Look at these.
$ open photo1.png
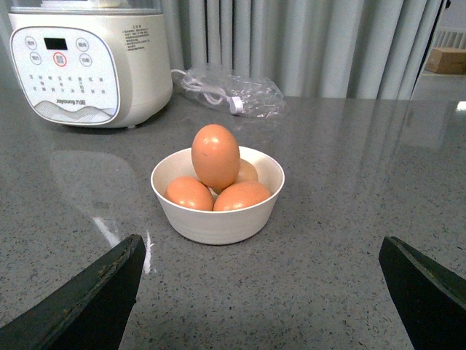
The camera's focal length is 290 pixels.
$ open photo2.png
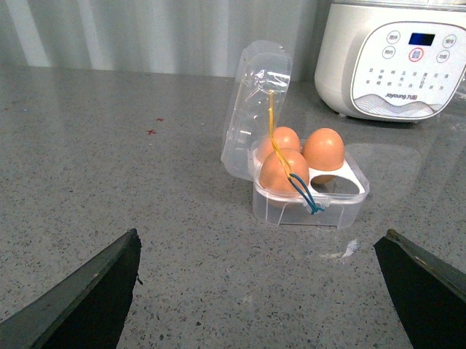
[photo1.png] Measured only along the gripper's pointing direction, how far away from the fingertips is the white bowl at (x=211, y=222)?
around 9.9 cm

